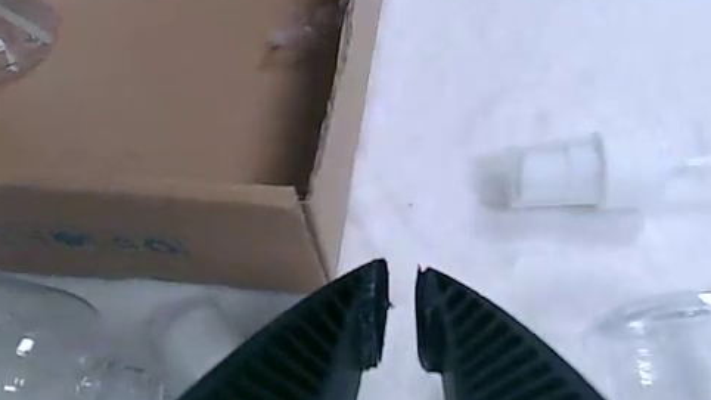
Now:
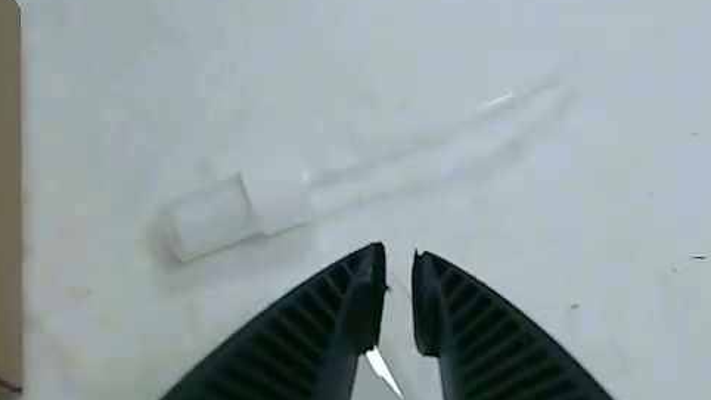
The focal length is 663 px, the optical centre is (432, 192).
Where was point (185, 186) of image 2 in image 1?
[518, 129]
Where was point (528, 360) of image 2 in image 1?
on the gripper
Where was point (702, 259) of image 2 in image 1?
out of view
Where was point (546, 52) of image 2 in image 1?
out of view
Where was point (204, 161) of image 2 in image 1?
[541, 108]
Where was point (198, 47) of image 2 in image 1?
out of view
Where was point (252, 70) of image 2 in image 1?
[606, 25]
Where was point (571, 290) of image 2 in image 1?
out of view
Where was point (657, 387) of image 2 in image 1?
out of view
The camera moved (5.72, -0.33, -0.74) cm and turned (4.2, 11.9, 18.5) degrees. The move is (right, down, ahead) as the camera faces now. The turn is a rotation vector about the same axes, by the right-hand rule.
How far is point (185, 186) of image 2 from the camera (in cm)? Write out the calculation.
In image 1: (518, 129)
Lens distortion: small
With the camera's turn undone = (518, 129) rotated by (-4.2, -11.9, -18.5) degrees = (365, 175)
Parallax in x = 365 - 185 = 180 px
Pixels from centre = 365 - 432 = -67 px
Depth = (focal length * move right - pixels from centre * move ahead) / parallax = (663 * 5.72 - (-67) * (-0.74)) / 180 = (3792.36 - 49.58) / 180 = 3742.78 / 180 = 20.8 cm
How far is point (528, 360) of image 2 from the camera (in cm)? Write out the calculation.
In image 1: it moves with the camera, so can't triangulate
Depth by eye ~ 10.3 cm
